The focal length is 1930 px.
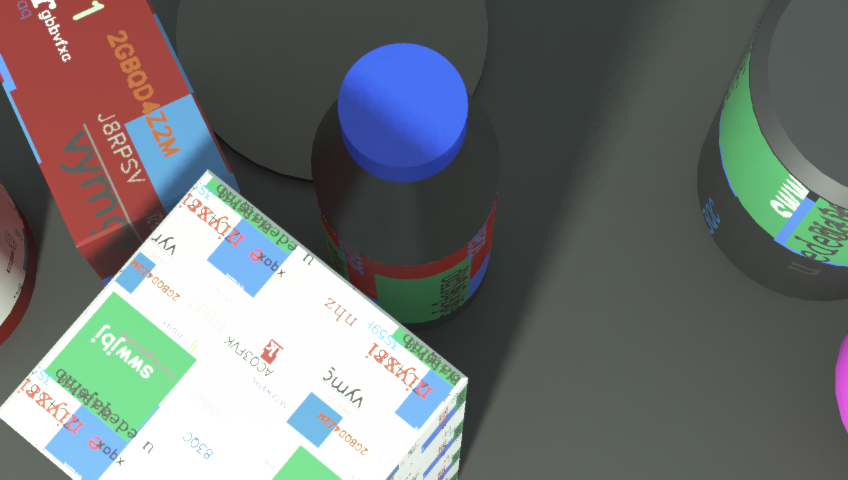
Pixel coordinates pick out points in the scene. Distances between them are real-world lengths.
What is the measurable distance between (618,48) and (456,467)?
0.15 m

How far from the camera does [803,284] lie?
0.57 metres

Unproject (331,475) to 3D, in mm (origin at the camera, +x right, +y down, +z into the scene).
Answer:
(-19, 47, 388)

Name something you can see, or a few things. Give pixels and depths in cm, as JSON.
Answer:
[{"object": "bottle", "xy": [408, 185], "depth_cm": 46.1}]

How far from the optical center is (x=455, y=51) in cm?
60.5

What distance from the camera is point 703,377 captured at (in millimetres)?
585

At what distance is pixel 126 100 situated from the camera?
43.2 cm

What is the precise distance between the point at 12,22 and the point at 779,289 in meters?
0.26

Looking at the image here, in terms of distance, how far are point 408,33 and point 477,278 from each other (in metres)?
0.09

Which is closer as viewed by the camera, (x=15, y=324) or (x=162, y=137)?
(x=162, y=137)

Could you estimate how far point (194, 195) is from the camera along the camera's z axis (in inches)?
15.80

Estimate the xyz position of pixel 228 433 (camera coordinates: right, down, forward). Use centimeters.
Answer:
(-3.9, 3.9, 39.0)

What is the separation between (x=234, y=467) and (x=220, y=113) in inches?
9.09

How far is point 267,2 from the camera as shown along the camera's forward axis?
2.000 ft

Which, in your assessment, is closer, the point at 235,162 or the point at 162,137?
the point at 162,137

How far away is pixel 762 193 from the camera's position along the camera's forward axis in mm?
520

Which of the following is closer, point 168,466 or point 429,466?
point 168,466

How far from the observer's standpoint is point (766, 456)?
579 millimetres
